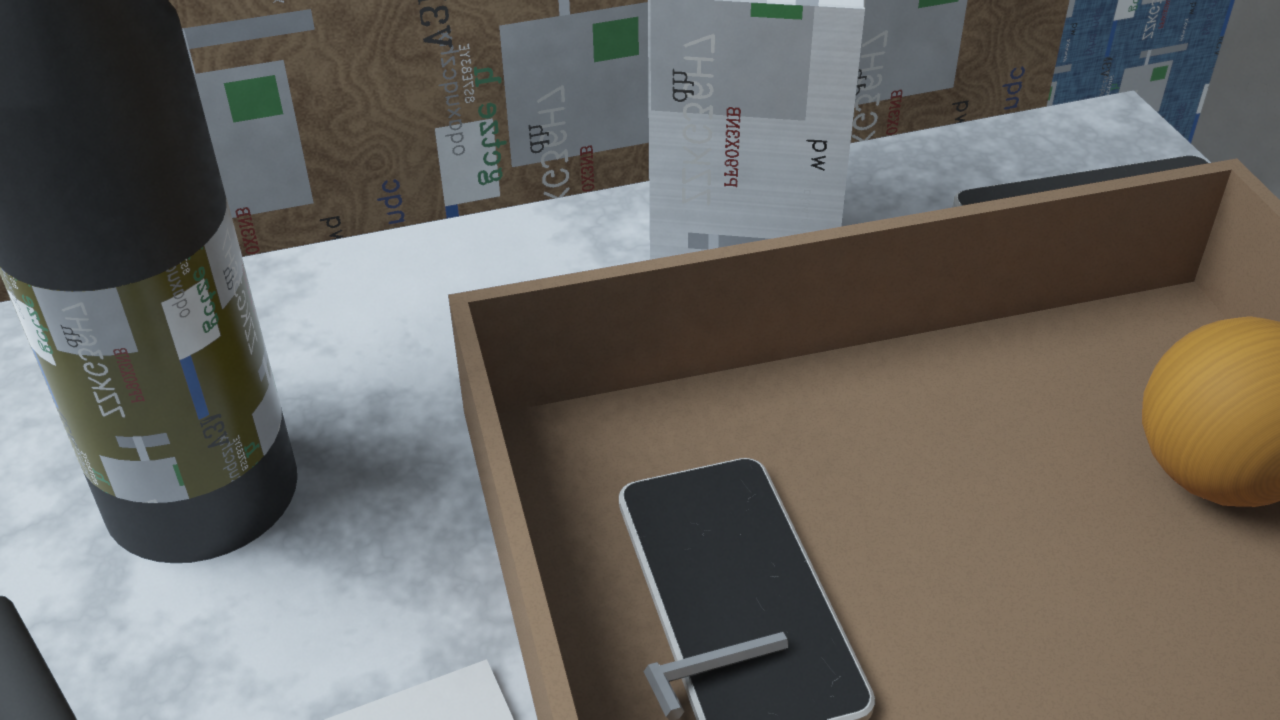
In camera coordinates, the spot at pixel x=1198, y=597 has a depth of 58.3 centimeters.
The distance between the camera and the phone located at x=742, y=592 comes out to 57.7 centimeters.
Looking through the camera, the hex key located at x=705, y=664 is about 54.1 centimeters away.
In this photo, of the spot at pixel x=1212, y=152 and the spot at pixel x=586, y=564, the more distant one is the spot at pixel x=1212, y=152.
